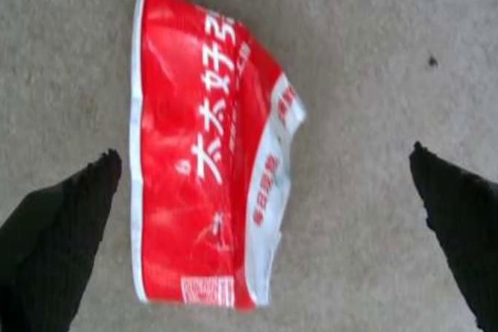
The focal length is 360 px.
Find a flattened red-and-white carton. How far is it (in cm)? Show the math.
Pixel: (208, 156)
Opposite edges: (129, 142), (290, 150)
Apparent span = √((290 − 129)² + (150 − 142)²) = 161 px
Physical span ≈ 9.7 cm
Depth = focal length × physical span / apparent span = 360 × 9.7 / 161 = 21.7 cm
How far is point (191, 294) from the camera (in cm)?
25.5
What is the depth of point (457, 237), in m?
0.10
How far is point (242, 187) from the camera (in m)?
0.21
